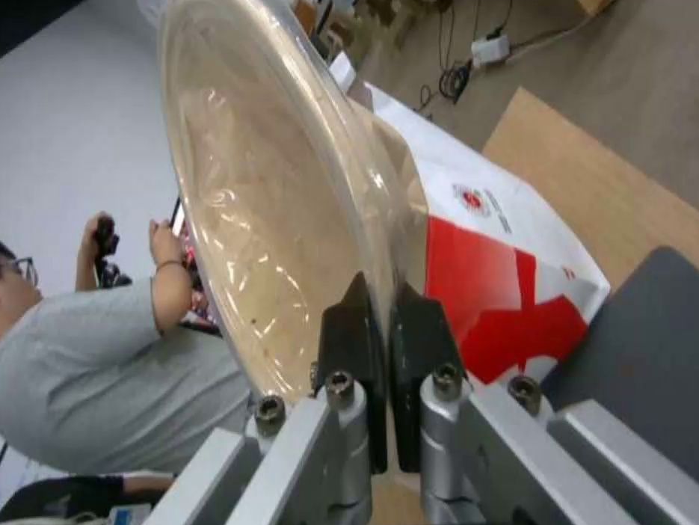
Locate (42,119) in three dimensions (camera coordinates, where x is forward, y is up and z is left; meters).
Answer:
(3.277, 0.994, 2.825)

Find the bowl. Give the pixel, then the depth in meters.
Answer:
(288, 219), 0.196 meters

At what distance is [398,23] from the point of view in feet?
8.742

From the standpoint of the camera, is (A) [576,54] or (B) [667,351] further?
(A) [576,54]

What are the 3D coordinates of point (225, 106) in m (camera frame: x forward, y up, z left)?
(0.185, 0.060, 0.064)

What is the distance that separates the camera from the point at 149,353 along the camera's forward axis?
2.634 feet

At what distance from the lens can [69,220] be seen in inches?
116.54

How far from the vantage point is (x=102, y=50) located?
13.499ft

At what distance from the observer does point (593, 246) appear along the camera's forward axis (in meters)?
0.405

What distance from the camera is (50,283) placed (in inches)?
104.11

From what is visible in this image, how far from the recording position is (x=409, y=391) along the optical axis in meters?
0.099

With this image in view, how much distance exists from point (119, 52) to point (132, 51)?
0.160 m

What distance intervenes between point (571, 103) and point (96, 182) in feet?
12.104

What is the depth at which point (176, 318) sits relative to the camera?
79.2cm

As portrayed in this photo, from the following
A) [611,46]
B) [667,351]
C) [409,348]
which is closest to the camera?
[409,348]

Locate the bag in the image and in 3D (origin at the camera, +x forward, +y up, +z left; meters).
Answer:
(504, 271), at (0.330, -0.007, -0.142)

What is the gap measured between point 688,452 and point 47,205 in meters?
3.847

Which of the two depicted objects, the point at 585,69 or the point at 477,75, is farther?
the point at 477,75

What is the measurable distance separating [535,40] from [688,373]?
152.1 centimetres
